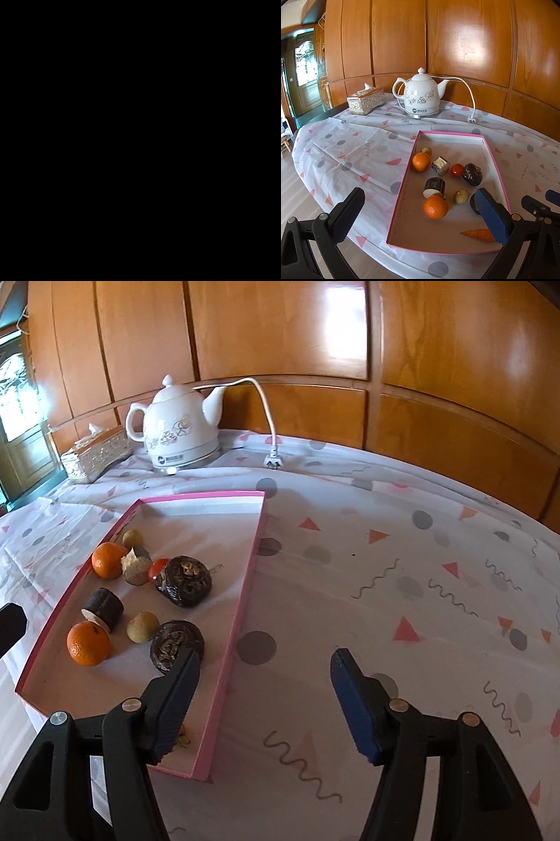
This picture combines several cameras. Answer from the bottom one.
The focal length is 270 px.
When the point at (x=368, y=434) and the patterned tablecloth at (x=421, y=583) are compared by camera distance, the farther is the point at (x=368, y=434).
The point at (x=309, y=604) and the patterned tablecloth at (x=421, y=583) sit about 128 millimeters from each other.
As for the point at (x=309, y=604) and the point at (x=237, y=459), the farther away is the point at (x=237, y=459).
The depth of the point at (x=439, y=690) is 167 millimeters.
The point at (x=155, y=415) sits 400 millimeters from the camera.
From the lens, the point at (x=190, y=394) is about 409 millimeters away.
